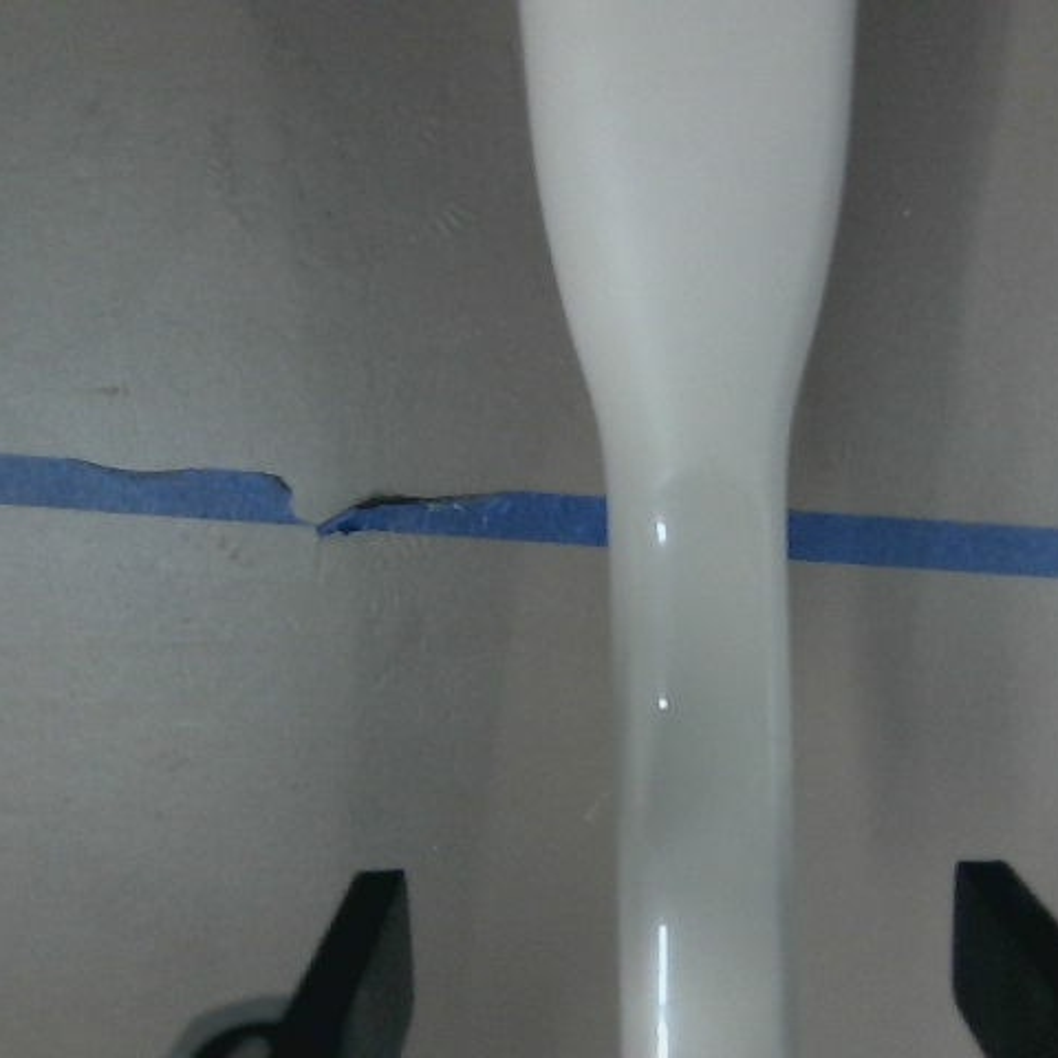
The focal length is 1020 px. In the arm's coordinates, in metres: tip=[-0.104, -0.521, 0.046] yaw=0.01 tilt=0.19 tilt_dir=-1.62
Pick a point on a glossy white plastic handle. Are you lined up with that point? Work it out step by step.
Glossy white plastic handle: at (691, 120)
Going straight down, the gripper lands at: (675, 900)
Offset right in the picture ≈ 0.002 m
Offset up in the picture ≈ 0.113 m
Picture right, in the arm's axes = (cos(yaw), sin(yaw)) = (cos(0.01), sin(0.01)) = (1.000, 0.010)
Picture up, in the arm's axes = (-sin(yaw), cos(yaw)) = (-0.010, 1.000)
Move = offset right × picture right + offset up × picture up = 0.002 × (1.000, 0.010) + 0.113 × (-0.010, 1.000) = (0.001, 0.113) m
Target = tip + move = (-0.104, -0.521) + (0.001, 0.113) = (-0.103, -0.408) m
Length of the move = √(0.001² + 0.113²) = 0.113 m
Lined up (within 0.02 m)? 0.113 ≥ 0.02, so no
